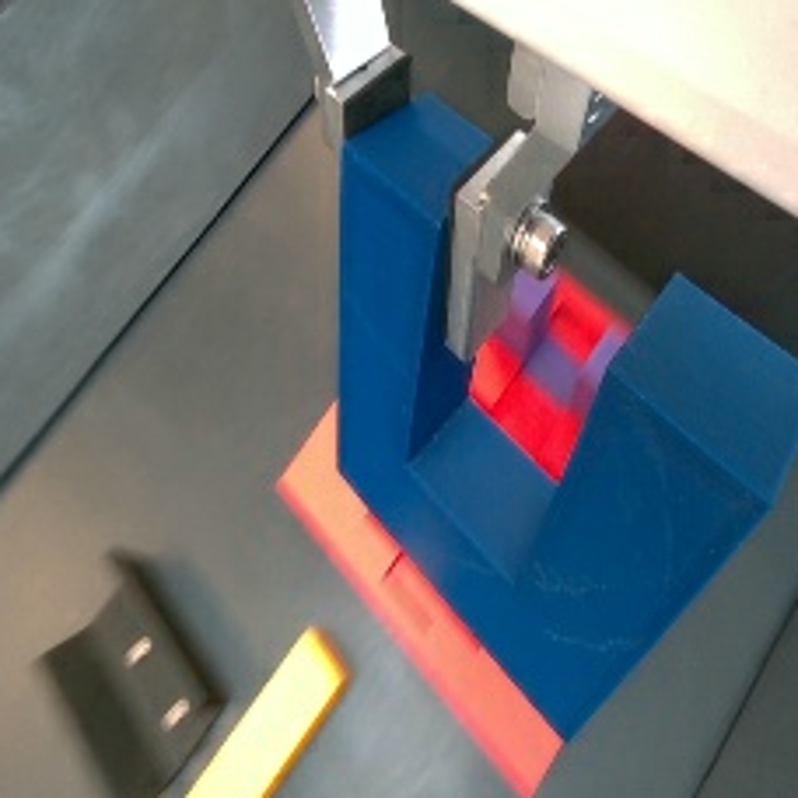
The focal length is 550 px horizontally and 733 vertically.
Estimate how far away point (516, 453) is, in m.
0.167
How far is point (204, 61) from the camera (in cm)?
52.0
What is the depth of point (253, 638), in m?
0.433
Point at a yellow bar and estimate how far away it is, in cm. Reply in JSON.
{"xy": [253, 761], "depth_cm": 37.4}
